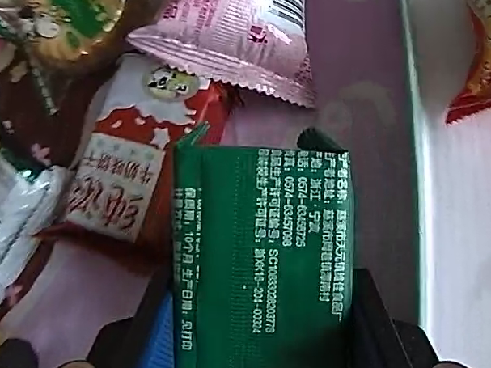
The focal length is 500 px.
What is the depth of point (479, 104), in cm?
14.5
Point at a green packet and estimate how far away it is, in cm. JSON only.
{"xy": [264, 292], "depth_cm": 10.3}
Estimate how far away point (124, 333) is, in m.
0.09
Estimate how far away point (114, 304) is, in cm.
16.6
